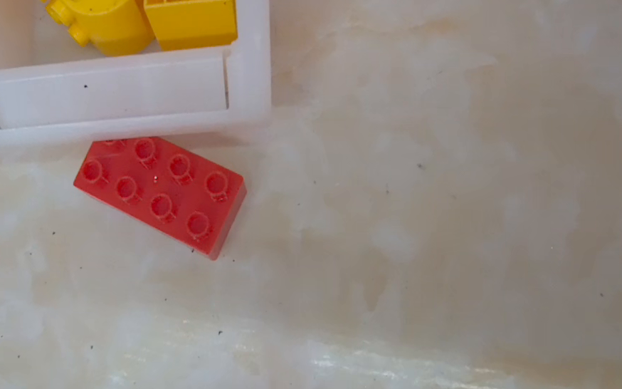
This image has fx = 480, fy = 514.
What's the camera depth reading for point (50, 255)? No need to be exact.

8 inches.

Range to the counter at (538, 289)? No need to be exact.

8 inches.

depth of point (272, 308)
No need to be exact.

8 inches.

Compute the depth of point (286, 167) in camera coordinates. No need to be exact.

8 inches.

depth of point (44, 224)
No need to be exact.

8 inches.

